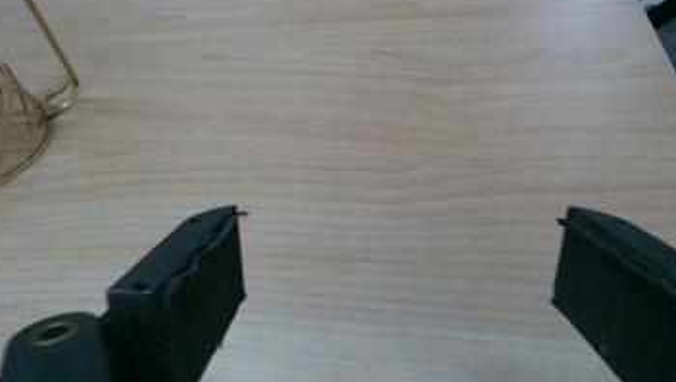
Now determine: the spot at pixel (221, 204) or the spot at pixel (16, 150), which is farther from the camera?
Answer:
spot at pixel (16, 150)
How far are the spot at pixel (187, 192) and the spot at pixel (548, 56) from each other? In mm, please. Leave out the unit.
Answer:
204
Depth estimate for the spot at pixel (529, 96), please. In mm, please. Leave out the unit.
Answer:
208
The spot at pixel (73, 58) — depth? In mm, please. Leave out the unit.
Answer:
310
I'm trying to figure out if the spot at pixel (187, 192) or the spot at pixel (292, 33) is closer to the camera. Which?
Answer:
spot at pixel (187, 192)
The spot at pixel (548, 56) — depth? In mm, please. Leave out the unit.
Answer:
226
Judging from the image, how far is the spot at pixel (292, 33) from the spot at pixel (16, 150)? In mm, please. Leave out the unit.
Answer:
173
